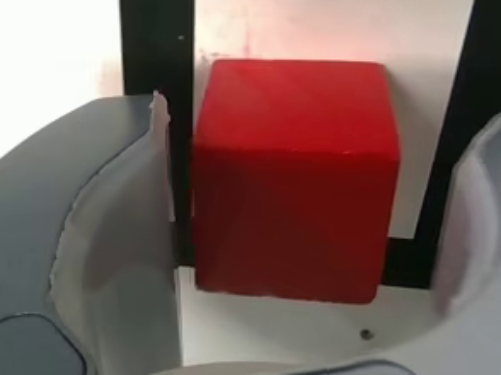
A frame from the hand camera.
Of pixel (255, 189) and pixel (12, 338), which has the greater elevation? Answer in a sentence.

The one that's higher is pixel (12, 338).

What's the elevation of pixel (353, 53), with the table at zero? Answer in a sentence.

Relative to the table, the height of pixel (353, 53) is 0.000 metres.

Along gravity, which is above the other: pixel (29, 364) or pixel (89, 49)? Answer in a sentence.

The one that's higher is pixel (29, 364).

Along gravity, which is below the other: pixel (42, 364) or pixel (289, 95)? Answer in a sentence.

Of pixel (42, 364) and pixel (289, 95), pixel (289, 95) is lower.

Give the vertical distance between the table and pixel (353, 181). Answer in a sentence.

Measured up from the table, pixel (353, 181) is at 0.043 metres.

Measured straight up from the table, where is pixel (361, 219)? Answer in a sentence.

Relative to the table, the height of pixel (361, 219) is 0.045 metres.

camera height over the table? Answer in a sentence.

The lens's height over the table is 0.149 metres.

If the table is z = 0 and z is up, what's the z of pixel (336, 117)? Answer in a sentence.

Relative to the table, the height of pixel (336, 117) is 0.028 metres.

